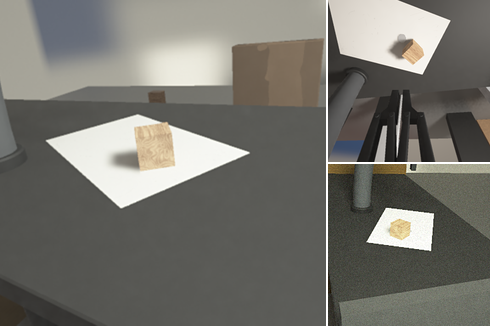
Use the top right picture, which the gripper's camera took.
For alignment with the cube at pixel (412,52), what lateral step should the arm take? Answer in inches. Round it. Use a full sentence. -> Lining my fingers up with the cube at pixel (412,52) takes a sideways move of 1 inch to the right.
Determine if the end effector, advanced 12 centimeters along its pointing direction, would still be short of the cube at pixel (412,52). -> yes
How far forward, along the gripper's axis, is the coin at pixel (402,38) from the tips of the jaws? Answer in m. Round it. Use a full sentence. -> The coin at pixel (402,38) lies ahead of the gripper tips, along the gripper axis, by 0.21 meters.
